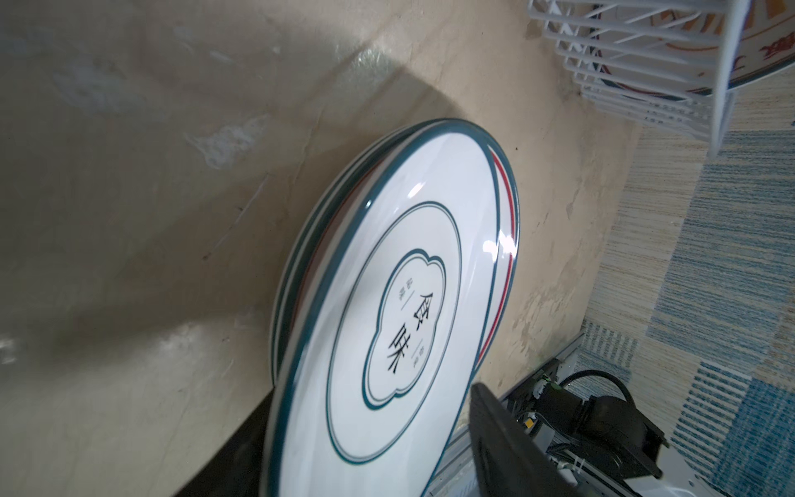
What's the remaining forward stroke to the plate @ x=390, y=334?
Something like 5.8 centimetres.
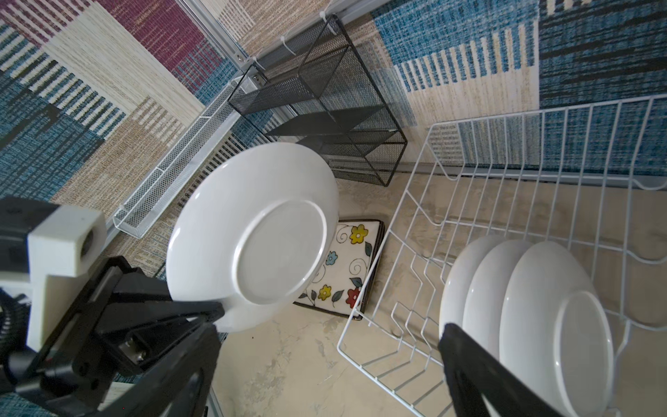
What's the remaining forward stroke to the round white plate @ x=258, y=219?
Something like 11.7 centimetres.
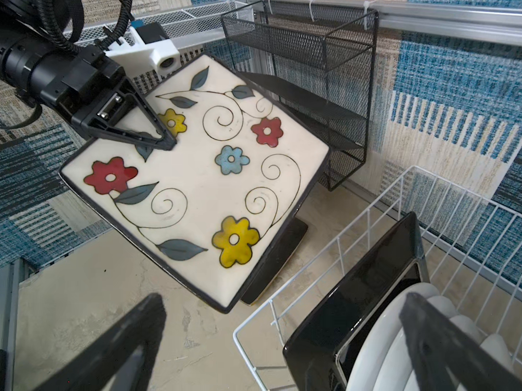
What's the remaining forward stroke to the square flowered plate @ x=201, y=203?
Something like 16.0 centimetres.
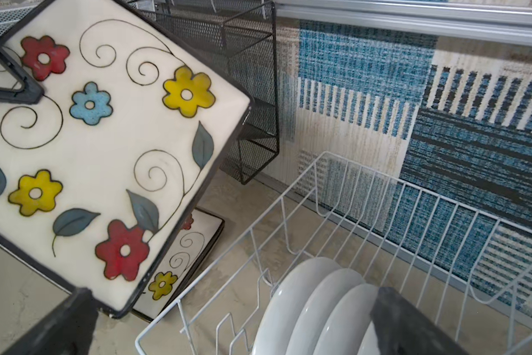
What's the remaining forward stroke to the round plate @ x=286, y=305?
Something like 12.1 centimetres.
